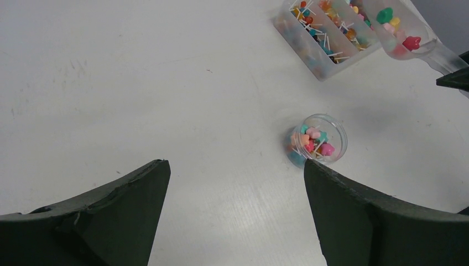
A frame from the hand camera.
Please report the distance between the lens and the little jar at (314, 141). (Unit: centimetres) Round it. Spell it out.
Forty centimetres
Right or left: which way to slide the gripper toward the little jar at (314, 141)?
Right
